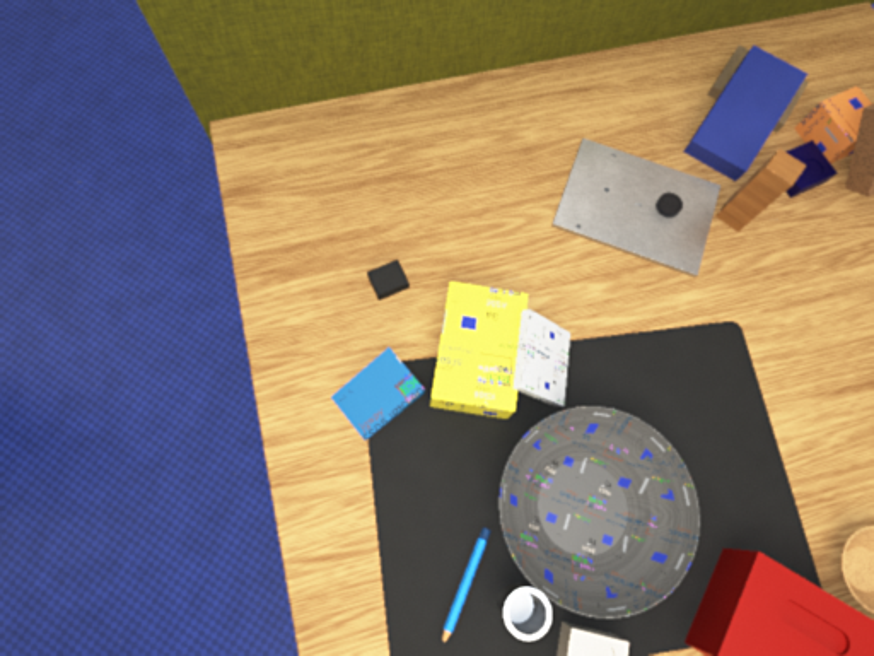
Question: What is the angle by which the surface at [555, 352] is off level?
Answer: 43°

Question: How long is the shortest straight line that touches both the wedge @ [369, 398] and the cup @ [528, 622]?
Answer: 8 inches

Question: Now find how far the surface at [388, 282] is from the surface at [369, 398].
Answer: 6 inches

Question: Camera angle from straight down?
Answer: 18°

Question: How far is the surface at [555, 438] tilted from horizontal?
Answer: 48°

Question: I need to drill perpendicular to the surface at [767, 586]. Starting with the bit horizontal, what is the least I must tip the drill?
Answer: 90°

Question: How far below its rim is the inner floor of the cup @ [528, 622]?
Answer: 2 inches

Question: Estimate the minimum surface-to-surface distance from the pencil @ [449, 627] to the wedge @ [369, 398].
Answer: 6 inches

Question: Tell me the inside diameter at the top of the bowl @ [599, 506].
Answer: 8 inches

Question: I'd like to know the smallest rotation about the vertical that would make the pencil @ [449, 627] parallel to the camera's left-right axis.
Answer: 67°

